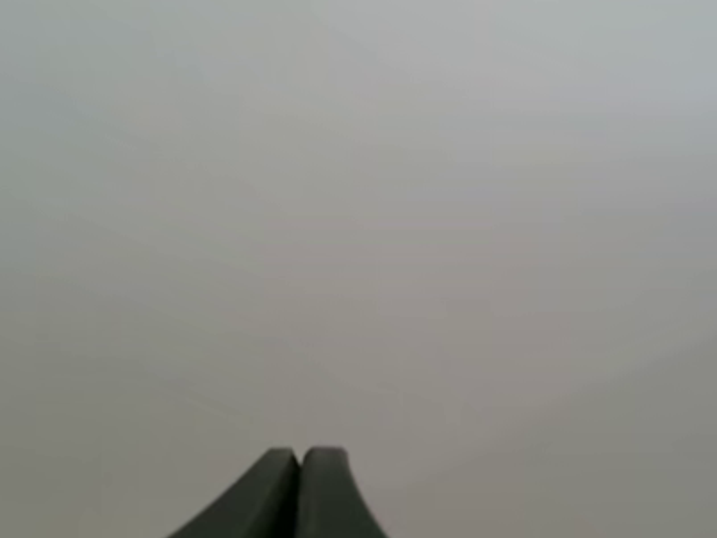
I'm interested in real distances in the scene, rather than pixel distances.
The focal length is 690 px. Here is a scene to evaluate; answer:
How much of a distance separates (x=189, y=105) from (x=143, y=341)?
5.57 inches

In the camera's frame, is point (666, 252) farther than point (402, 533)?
No

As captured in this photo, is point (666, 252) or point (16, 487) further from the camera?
point (16, 487)

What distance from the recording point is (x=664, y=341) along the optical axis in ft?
1.335

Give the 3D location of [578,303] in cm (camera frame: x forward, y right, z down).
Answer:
(40.5, 13.1, 2.1)

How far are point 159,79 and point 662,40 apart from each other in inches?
11.34

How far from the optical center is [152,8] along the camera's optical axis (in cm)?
40.5

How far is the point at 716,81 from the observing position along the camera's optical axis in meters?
0.388

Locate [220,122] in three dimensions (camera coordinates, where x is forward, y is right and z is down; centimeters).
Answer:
(40.5, -8.0, -8.5)

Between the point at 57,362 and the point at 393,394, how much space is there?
0.665 feet

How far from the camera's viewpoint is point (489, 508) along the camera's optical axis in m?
0.425

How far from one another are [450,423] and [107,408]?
20.8cm

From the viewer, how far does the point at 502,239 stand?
402 mm

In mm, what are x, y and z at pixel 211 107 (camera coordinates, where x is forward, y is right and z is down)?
(405, -85, -93)

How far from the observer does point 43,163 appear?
1.335 ft

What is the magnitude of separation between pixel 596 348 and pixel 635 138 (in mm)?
125

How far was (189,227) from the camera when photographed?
0.408 metres

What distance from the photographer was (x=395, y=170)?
0.400 m

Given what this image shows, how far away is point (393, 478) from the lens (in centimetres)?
42.3

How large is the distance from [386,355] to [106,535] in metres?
0.211
